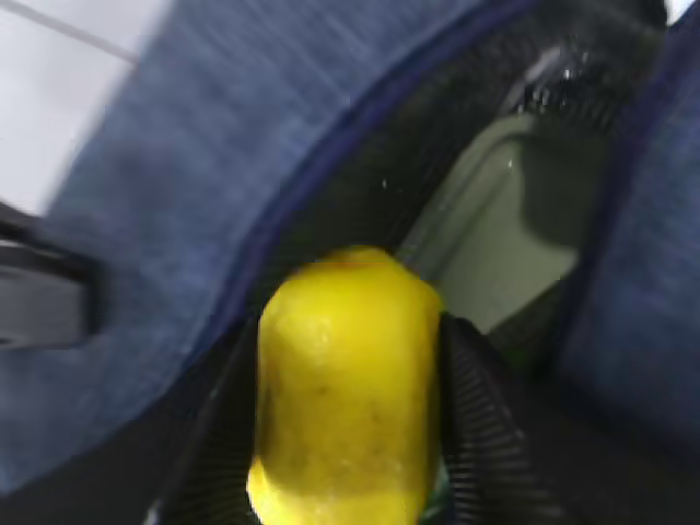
pixel (473, 480) distance from lens (centimeters) = 9.3
pixel (415, 331) distance from viewpoint (centimeters) = 10.7
closest to lens, pixel (105, 458) or pixel (428, 363) = pixel (105, 458)
range pixel (473, 480) to pixel (428, 363) (centimeters) = 2.3
